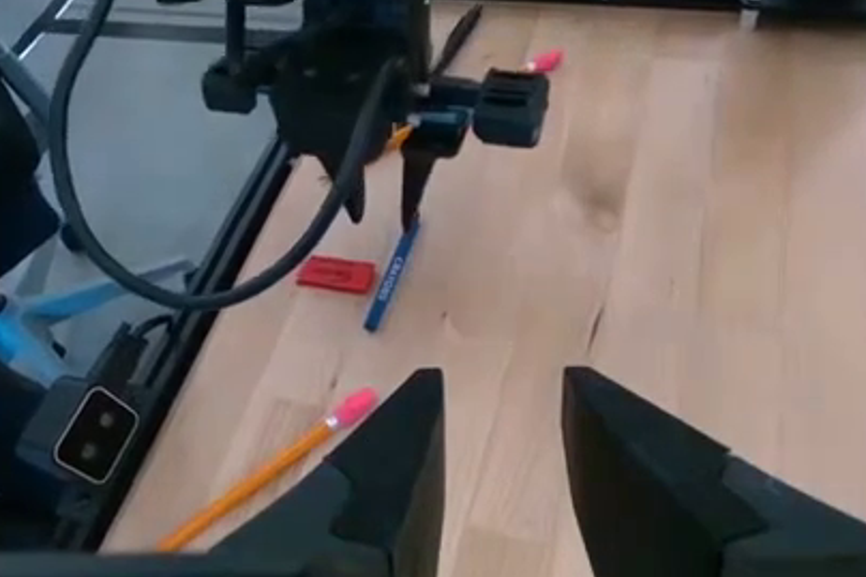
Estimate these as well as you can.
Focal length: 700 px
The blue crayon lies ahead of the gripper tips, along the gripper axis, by 34.1 cm.
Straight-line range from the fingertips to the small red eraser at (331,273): 34.4 cm.
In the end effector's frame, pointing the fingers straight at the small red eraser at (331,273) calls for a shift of 8.4 cm to the left and 9.4 cm down.
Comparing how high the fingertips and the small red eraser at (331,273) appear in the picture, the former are lower.
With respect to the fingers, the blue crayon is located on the left.
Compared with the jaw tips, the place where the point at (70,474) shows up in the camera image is lower.
